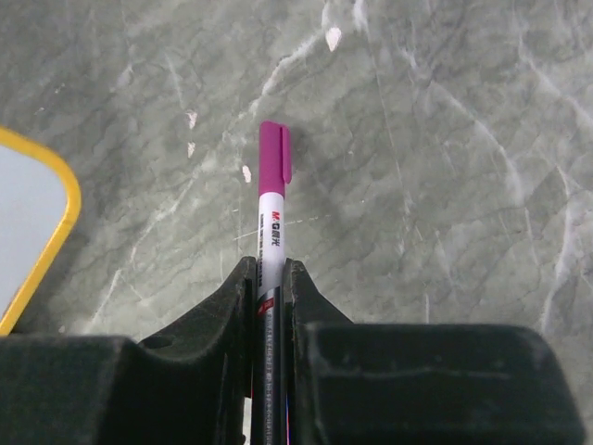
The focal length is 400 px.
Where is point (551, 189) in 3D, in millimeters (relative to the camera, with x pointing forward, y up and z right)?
(168, 14, 107)

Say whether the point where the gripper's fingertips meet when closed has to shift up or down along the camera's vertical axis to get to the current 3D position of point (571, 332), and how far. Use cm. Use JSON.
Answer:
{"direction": "down", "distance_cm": 2.7}

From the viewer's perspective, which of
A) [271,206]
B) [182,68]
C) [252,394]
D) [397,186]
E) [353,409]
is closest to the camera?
[353,409]

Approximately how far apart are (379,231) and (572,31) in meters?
0.12

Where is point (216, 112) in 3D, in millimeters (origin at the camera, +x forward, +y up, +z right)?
(196, 54, -39)

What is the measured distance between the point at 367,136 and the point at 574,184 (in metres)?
0.09

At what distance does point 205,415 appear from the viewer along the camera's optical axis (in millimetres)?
62

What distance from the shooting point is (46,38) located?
21.5 centimetres

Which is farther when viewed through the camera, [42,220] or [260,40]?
[260,40]

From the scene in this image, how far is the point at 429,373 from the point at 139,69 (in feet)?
0.70

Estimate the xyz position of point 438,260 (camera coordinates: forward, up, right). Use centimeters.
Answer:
(17.6, -1.6, 6.2)

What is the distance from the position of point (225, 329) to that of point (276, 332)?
1.44 inches

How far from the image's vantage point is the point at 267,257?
14.3 centimetres

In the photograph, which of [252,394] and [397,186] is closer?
[252,394]

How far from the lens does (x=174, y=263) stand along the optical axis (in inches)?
7.82

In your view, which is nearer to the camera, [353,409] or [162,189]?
[353,409]

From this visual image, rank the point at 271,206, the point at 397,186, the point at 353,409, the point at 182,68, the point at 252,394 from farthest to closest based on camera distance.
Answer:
1. the point at 182,68
2. the point at 397,186
3. the point at 271,206
4. the point at 252,394
5. the point at 353,409

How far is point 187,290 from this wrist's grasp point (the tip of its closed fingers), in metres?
0.07

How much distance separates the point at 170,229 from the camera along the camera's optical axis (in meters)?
0.20

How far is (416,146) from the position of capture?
17.9 cm

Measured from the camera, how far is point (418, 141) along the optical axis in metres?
0.18

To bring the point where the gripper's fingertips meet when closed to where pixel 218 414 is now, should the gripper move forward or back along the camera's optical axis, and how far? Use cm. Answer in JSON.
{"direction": "back", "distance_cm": 7.8}

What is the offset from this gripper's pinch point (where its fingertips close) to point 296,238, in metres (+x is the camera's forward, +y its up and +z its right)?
(0.038, 0.010, 0.008)

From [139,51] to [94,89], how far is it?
0.104ft

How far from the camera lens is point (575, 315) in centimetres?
16.5

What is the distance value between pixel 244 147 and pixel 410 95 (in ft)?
0.26

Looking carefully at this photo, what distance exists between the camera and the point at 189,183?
0.20 m
